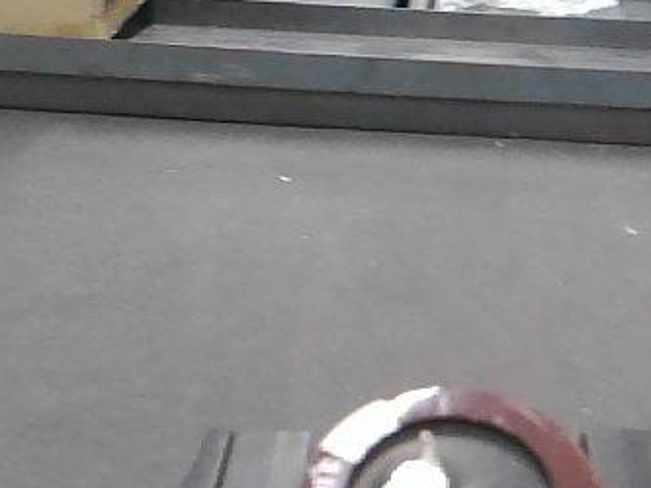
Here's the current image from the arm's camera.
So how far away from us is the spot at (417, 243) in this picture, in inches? 29.8
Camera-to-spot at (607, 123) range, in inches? 35.1
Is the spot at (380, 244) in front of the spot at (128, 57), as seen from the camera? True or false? True
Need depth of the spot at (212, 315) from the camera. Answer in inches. 26.8
